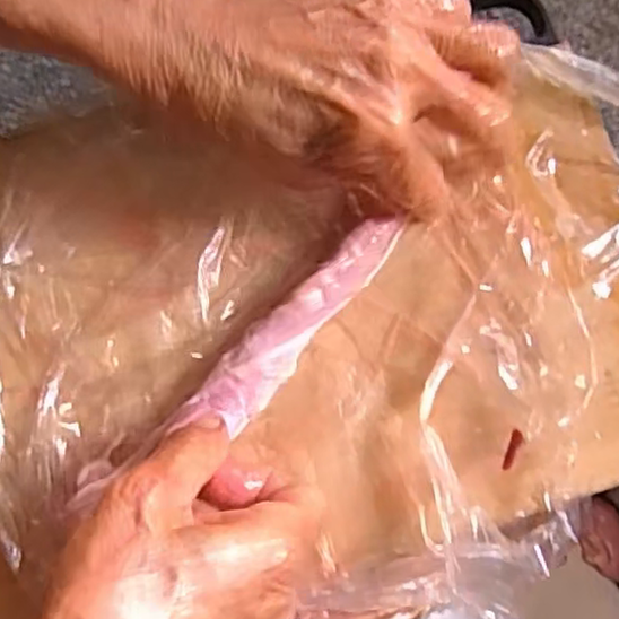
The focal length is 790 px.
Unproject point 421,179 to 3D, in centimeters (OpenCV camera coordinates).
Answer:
(4.1, -4.8, 28.6)

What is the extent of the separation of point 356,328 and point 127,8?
156mm

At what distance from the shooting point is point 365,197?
34.6 cm

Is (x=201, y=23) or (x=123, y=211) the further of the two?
(x=123, y=211)

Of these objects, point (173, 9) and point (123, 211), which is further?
point (123, 211)

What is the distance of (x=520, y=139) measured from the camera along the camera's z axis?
0.34m

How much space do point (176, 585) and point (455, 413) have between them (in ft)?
0.45

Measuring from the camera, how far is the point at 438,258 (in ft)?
1.11

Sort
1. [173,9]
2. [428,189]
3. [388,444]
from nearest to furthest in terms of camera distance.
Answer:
[173,9], [428,189], [388,444]

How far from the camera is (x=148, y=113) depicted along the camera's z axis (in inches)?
13.65

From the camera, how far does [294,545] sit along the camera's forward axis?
0.26 metres

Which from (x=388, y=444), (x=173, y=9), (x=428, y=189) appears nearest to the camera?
(x=173, y=9)

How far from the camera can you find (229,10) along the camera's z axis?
26.5cm

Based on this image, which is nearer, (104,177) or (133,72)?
(133,72)

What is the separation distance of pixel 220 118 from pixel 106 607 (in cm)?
15.8

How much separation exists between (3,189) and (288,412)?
0.16 m

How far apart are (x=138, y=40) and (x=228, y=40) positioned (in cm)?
2.9

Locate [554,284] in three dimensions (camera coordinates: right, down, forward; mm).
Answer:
(102, -11, 325)

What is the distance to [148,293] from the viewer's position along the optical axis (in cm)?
34.3

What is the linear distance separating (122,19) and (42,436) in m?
0.17

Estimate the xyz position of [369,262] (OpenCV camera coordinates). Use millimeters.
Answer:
(26, -20, 332)

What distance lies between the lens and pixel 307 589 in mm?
318

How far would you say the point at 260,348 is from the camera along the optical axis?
12.64 inches
